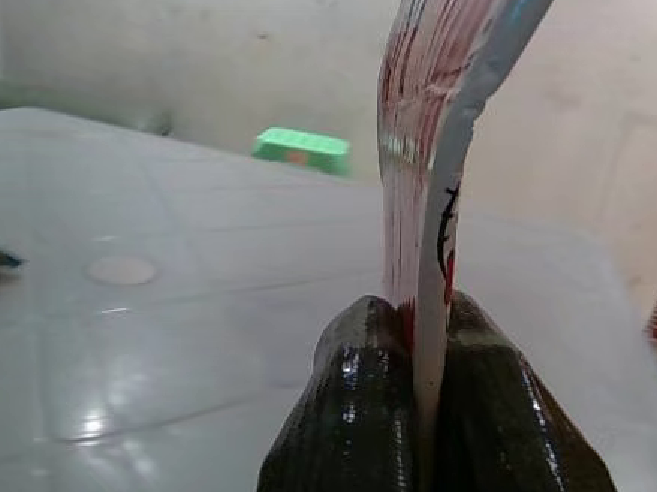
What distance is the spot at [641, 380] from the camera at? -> It's about 38.2 centimeters away.
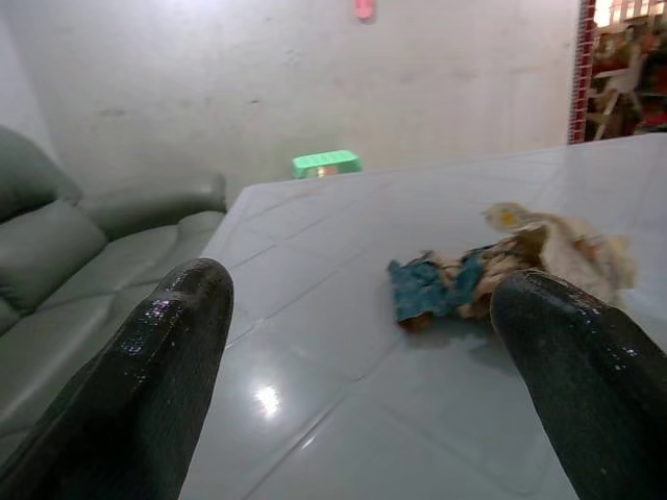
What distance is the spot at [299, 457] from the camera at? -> It's about 21.7 centimeters away.
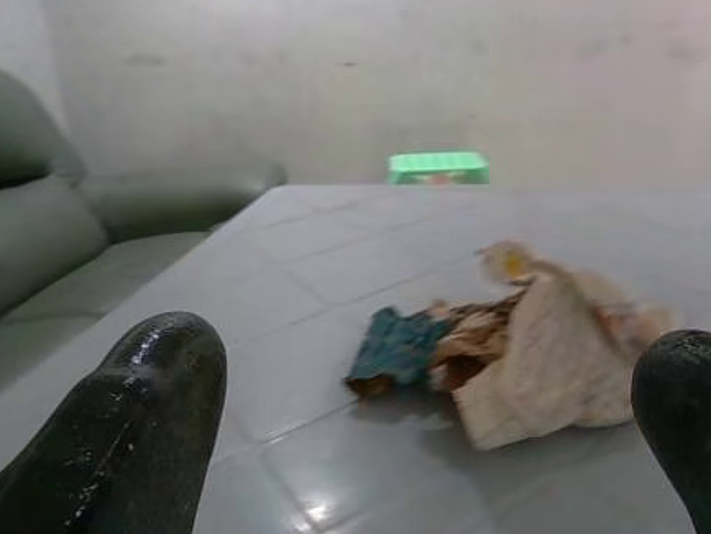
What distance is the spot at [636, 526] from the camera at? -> It's about 24.5 centimeters away.
